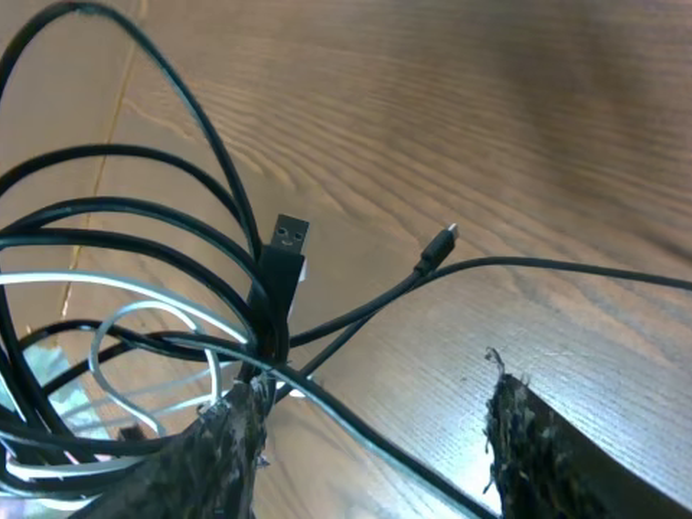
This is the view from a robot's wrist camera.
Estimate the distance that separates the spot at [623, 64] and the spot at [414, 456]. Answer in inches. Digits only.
11.7

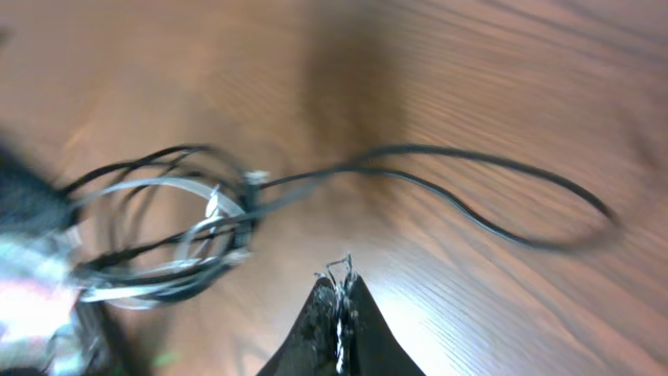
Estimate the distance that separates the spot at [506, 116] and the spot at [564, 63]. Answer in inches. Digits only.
2.2

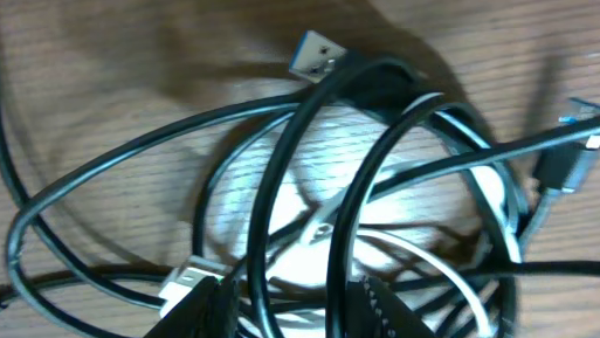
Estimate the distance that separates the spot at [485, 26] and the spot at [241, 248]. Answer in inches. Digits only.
4.7

